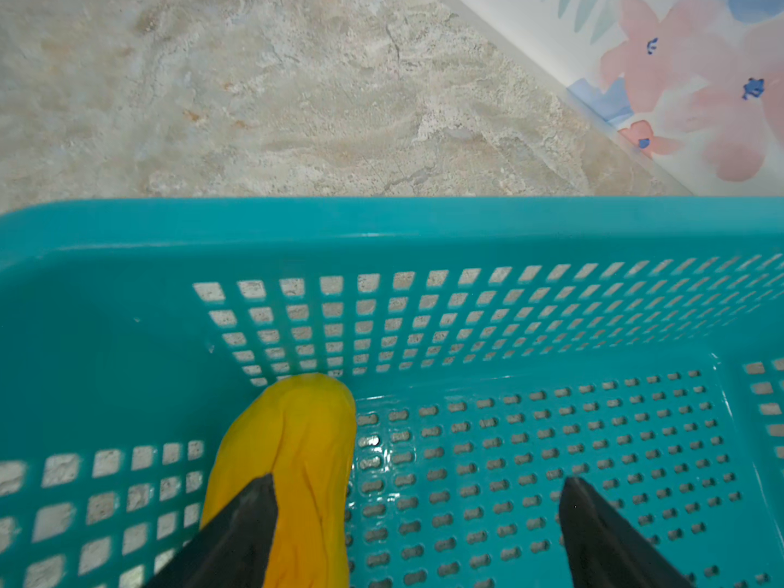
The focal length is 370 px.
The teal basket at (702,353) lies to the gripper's right.
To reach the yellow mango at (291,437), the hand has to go left.
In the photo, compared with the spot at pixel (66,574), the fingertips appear higher.
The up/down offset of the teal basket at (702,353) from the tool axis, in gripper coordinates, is 48 mm down.
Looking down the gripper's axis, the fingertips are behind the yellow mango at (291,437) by 33 mm.
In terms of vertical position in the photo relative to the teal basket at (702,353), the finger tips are further down.
